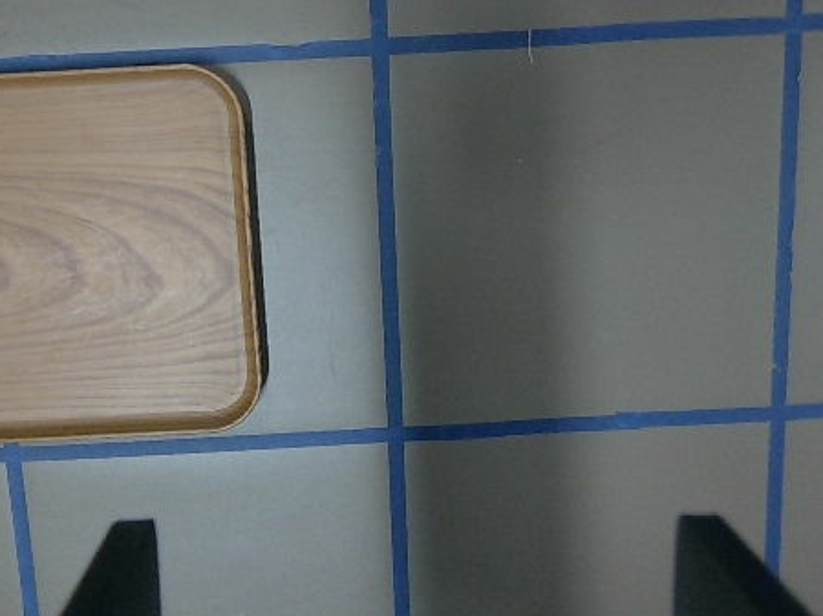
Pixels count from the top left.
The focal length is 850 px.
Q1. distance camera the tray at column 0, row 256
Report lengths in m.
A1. 0.513

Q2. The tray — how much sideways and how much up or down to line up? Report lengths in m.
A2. left by 0.222, up by 0.006

